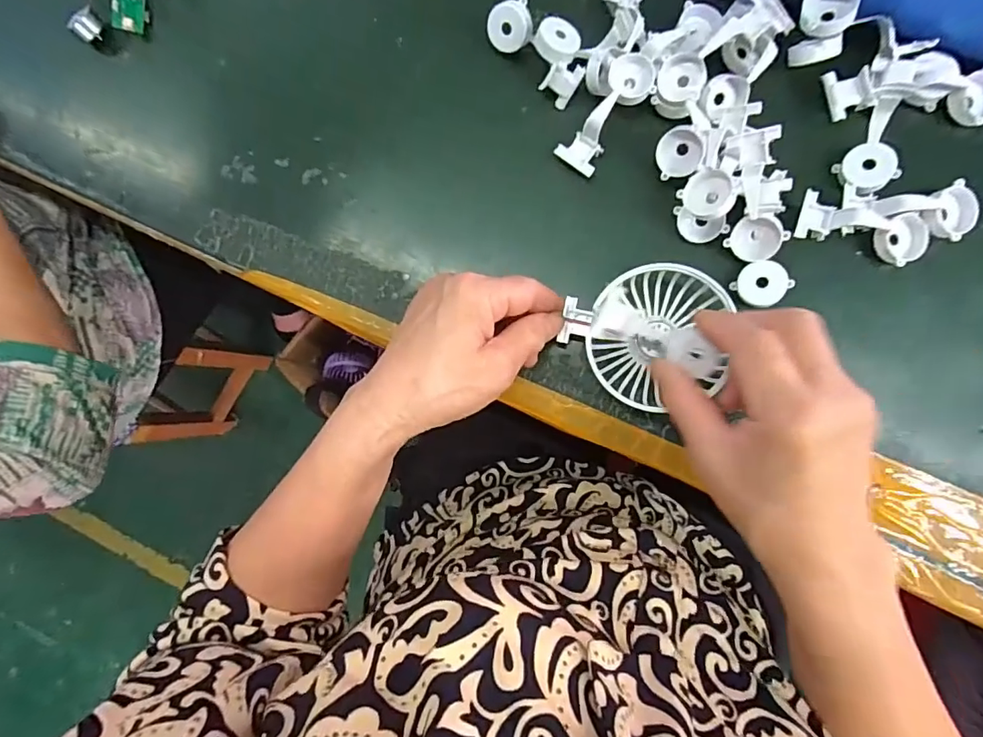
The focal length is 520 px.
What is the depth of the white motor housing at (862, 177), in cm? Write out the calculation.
Edges: (831, 171), (895, 150)
True size ≈ 4.2 cm
Apparent size = √((895 − 831)² + (171 − 150)²) = 67 px
Depth = focal length × true size / apparent size = 520 × 4.2 / 67 = 32.6 cm
